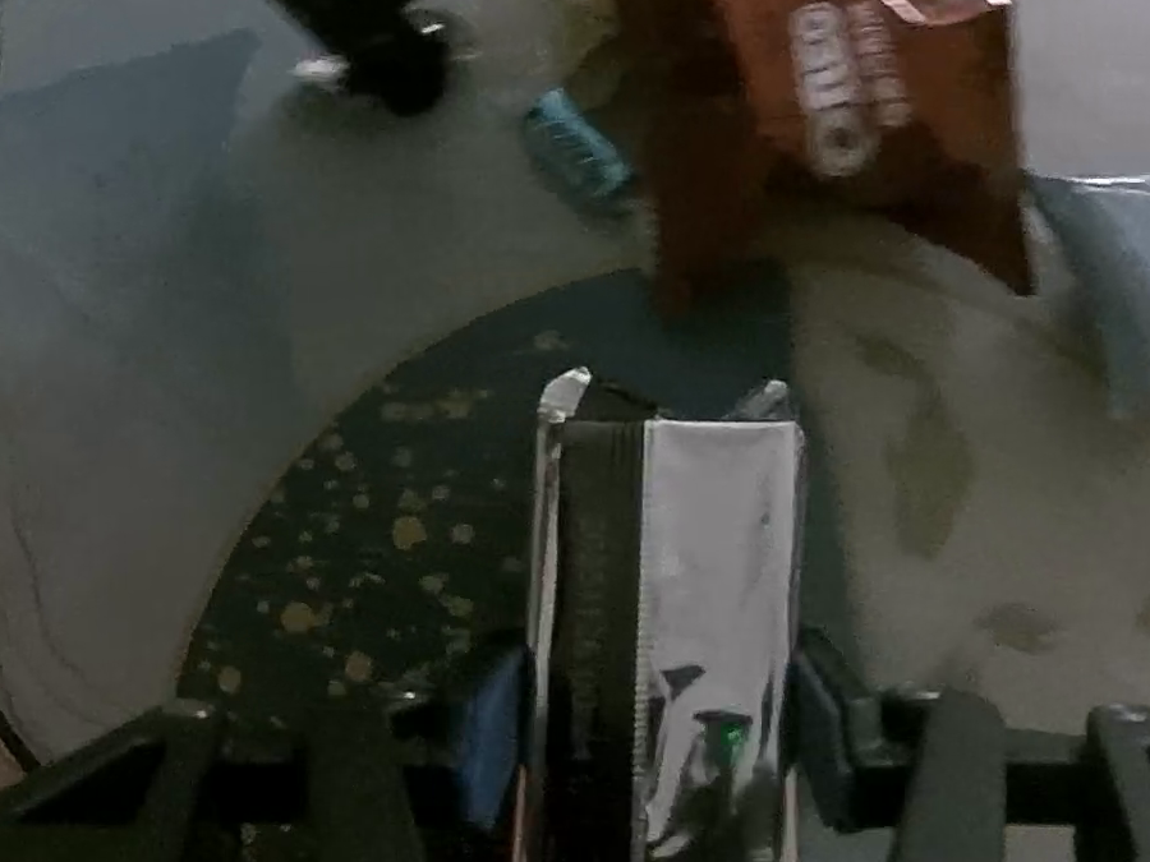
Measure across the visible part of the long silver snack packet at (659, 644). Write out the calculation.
Physical size ~ 3.4 cm
Endpoints: (528, 640), (791, 649)
Apparent size = sqrt((791 - 528)**2 + (649 - 640)**2) = 263 px
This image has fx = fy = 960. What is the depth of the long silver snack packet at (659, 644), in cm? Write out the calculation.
Distance = focal length * physical size / apparent size = 960 * 3.4 / 263 = 12.4 cm
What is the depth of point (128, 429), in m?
0.192
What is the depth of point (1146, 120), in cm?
22.8
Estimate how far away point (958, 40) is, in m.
0.171
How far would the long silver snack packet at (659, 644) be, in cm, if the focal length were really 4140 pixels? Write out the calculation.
Distance = focal length * physical size / apparent size = 4140 * 3.4 / 263 = 53.5 cm
